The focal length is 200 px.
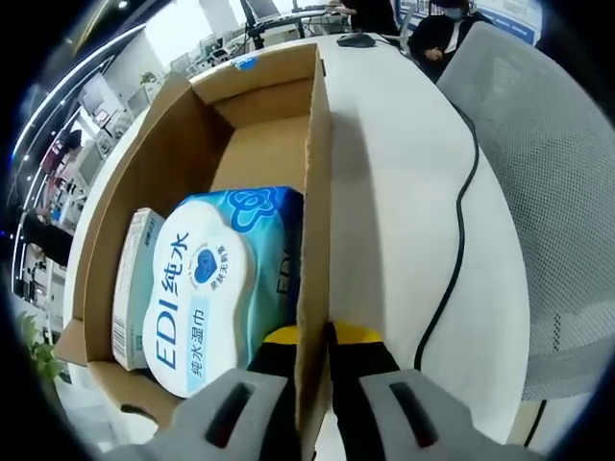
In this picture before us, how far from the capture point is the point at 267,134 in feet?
0.669

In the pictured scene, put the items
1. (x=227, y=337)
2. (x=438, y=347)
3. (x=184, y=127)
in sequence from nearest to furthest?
(x=227, y=337), (x=438, y=347), (x=184, y=127)

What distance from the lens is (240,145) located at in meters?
0.206

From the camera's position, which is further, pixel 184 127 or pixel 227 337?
pixel 184 127

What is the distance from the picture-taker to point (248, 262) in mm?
82

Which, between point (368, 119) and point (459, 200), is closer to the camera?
point (459, 200)

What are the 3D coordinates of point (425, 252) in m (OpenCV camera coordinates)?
(0.073, 0.013, 0.127)

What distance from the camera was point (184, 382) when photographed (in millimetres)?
61

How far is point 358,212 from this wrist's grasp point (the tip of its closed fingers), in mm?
77

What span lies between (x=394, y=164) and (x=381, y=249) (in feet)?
0.259

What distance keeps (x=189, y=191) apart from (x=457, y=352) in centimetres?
26.8

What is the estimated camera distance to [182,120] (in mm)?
151

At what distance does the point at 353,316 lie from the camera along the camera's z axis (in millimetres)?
119

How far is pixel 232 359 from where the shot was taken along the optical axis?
2.56 inches

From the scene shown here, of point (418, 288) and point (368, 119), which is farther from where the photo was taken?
point (368, 119)

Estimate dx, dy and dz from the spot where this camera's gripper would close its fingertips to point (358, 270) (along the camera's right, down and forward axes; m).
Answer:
(0.029, -0.027, 0.006)

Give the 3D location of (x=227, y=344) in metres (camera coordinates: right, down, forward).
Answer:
(-0.037, 0.045, 0.068)

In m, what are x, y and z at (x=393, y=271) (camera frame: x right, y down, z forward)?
(0.049, 0.025, 0.126)

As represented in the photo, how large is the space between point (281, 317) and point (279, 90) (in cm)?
21.1

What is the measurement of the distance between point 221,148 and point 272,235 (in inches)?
7.22

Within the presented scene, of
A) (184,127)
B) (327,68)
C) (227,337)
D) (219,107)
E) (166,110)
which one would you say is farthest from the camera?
(327,68)

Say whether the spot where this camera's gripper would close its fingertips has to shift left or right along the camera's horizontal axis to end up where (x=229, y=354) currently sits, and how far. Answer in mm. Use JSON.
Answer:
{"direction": "left", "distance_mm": 34}

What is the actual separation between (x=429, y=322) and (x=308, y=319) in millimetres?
85

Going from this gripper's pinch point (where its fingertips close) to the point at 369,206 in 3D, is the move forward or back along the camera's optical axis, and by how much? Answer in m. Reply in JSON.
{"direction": "forward", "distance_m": 0.024}

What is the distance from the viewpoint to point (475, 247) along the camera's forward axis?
4.74 inches

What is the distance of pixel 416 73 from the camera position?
0.788 feet

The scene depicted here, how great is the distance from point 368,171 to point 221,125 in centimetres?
19.2
